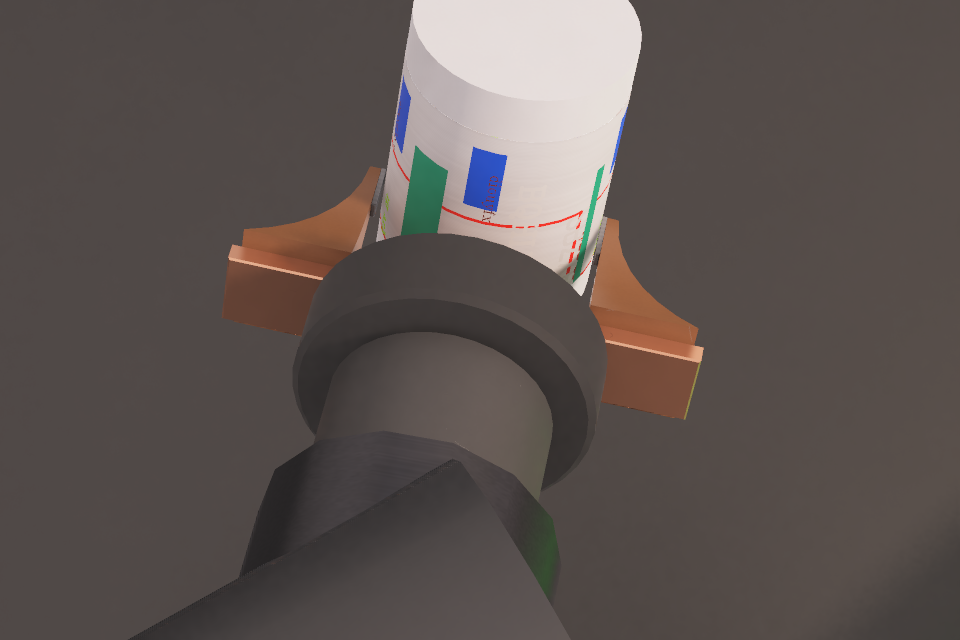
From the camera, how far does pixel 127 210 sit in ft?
3.984

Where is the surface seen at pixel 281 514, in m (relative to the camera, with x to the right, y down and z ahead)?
(-0.049, 0.048, 0.769)

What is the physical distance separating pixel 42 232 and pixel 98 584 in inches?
5.50

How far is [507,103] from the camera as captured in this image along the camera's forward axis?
825 mm

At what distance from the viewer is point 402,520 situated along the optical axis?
73.0 centimetres

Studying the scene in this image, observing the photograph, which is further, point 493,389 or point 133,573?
point 133,573

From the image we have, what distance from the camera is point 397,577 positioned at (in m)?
0.716

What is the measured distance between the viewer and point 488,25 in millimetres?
842

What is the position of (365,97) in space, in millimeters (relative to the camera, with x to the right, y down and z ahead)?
(-45, -87, 1222)

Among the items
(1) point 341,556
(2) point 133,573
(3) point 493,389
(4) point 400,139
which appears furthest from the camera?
(2) point 133,573

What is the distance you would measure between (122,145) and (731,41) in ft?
0.792

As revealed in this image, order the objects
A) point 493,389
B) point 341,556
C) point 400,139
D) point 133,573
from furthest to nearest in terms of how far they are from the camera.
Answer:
1. point 133,573
2. point 400,139
3. point 493,389
4. point 341,556

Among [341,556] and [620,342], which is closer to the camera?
[341,556]

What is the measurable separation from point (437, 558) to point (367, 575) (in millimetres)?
17

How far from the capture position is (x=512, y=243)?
86.2 centimetres

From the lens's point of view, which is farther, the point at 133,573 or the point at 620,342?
the point at 133,573

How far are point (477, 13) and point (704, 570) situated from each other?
0.388 metres

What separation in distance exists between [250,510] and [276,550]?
1.416ft

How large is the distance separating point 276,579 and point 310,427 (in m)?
0.120

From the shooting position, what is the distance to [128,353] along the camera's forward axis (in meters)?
1.202

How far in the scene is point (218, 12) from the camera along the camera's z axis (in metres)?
1.231

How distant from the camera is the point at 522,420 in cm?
80.4

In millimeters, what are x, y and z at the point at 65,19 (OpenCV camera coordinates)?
(-163, -118, 1232)
